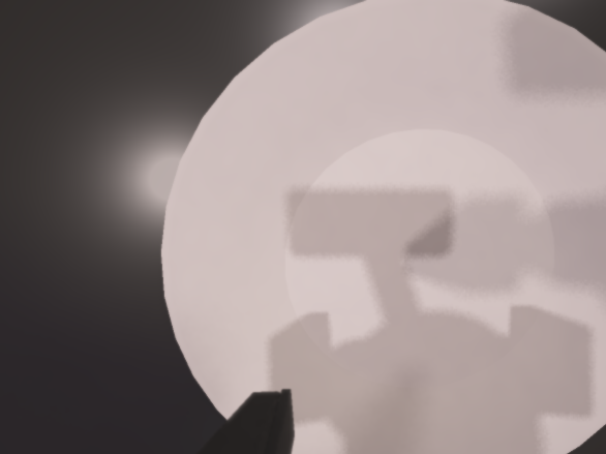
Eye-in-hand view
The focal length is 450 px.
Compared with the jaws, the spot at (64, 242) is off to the left.
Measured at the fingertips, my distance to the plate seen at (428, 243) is 4 inches.
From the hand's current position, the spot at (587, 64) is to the right.
